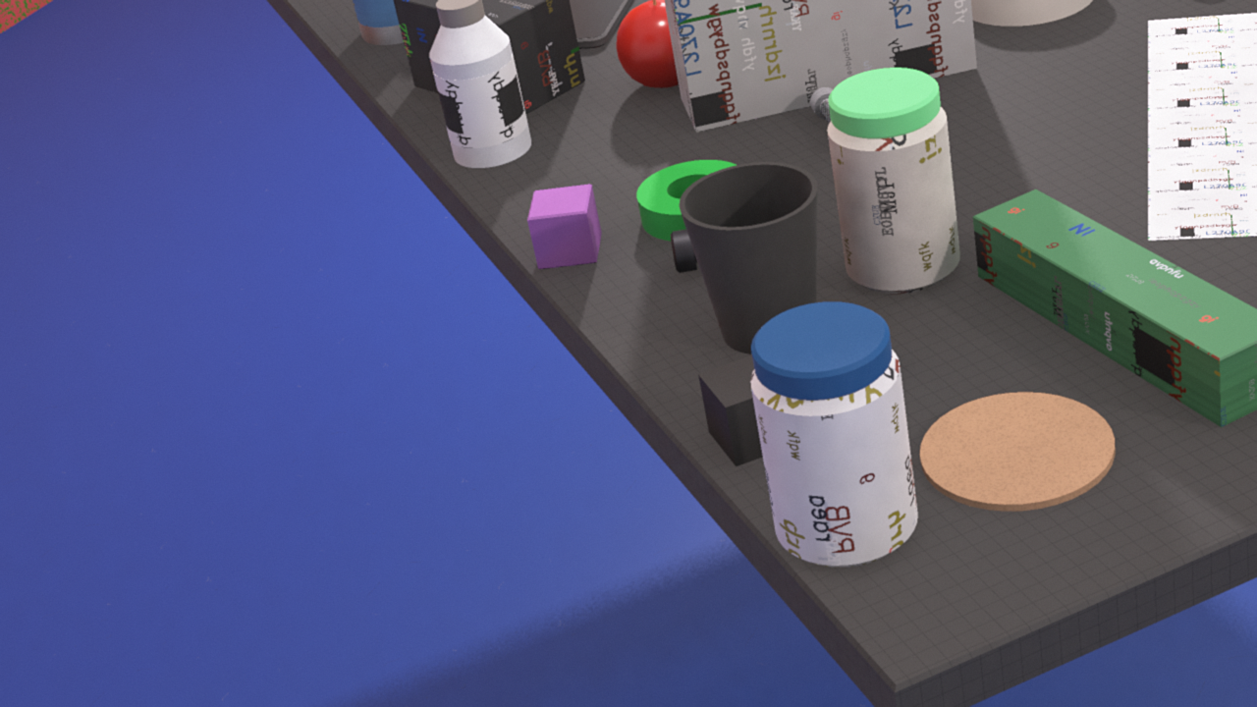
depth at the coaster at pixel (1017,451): 3.2 feet.
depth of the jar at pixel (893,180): 3.6 feet.
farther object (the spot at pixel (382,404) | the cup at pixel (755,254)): The spot at pixel (382,404).
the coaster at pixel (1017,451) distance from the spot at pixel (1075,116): 1.2 feet.
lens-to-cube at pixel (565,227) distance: 4.0 feet.
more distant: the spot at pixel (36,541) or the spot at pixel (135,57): The spot at pixel (135,57).
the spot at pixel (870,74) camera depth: 3.7 feet.
